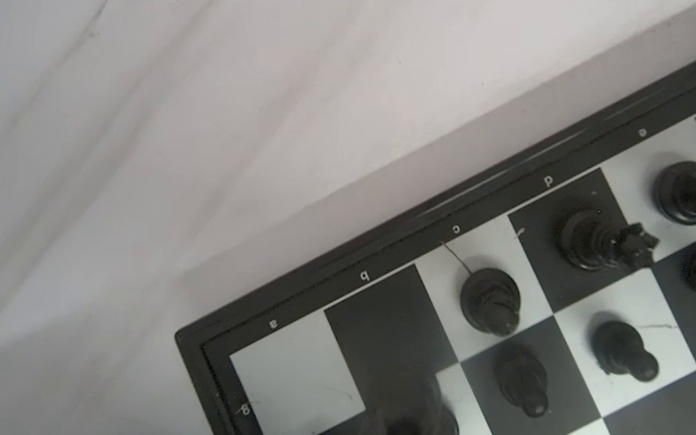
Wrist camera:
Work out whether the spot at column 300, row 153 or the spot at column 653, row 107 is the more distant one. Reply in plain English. The spot at column 300, row 153 lies farther out.
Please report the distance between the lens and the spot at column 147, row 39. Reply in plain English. Close to 197 millimeters.
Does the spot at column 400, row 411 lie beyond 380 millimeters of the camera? No
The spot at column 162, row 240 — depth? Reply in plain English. 197 millimeters.
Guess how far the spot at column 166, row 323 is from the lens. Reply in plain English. Estimated at 197 millimeters.
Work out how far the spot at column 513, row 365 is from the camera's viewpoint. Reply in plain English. 149 millimeters.
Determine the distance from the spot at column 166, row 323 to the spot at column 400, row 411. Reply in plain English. My estimate is 100 millimeters.
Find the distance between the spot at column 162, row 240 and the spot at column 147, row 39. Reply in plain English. It comes to 77 millimeters.
